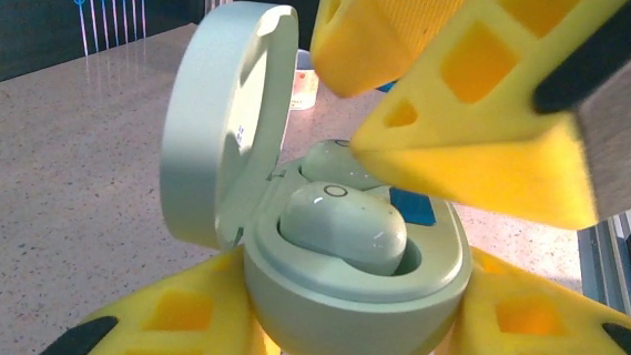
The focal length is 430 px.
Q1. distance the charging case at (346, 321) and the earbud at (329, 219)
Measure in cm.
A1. about 1.5 centimetres

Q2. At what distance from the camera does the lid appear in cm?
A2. about 5.5 centimetres

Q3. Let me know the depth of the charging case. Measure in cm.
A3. about 5.9 centimetres

